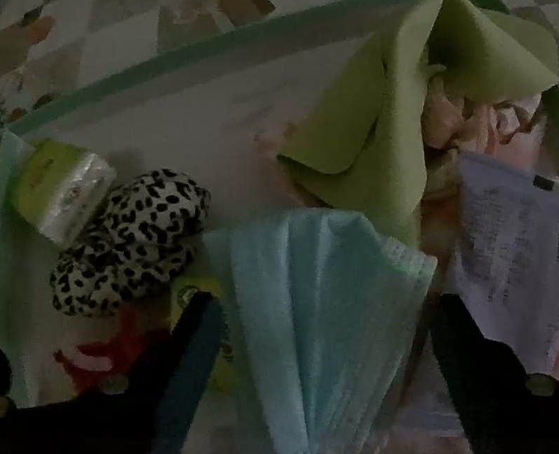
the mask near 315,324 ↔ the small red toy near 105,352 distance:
3.8 in
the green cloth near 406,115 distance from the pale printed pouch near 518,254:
2.5 in
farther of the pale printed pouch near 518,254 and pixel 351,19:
pixel 351,19
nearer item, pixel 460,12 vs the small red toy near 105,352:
pixel 460,12
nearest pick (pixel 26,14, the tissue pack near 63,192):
the tissue pack near 63,192
